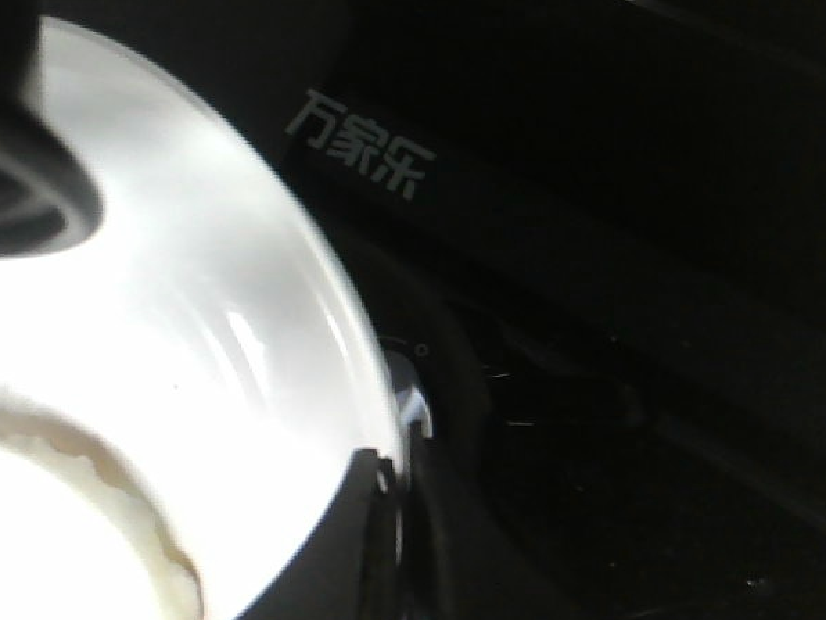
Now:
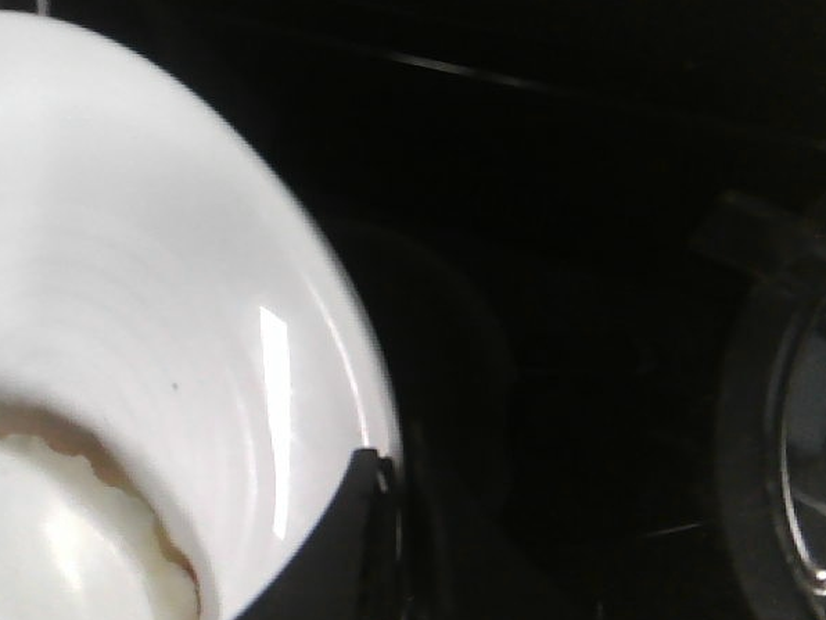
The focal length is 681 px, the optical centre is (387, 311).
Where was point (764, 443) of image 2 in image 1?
out of view
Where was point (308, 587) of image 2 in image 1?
on the gripper
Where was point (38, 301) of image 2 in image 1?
out of view
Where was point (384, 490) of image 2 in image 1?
on the gripper
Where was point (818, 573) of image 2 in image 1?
out of view
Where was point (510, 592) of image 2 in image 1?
on the gripper
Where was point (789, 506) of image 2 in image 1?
out of view
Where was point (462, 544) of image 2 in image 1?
on the gripper
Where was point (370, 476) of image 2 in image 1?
on the gripper
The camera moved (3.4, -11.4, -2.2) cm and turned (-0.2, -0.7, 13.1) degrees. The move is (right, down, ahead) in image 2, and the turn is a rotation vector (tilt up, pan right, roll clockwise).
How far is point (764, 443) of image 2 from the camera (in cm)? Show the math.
In image 1: out of view, so can't triangulate
Estimated depth: about 17.2 cm
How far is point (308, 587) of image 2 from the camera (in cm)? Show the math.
In image 1: it moves with the camera, so can't triangulate
Estimated depth: about 7.4 cm
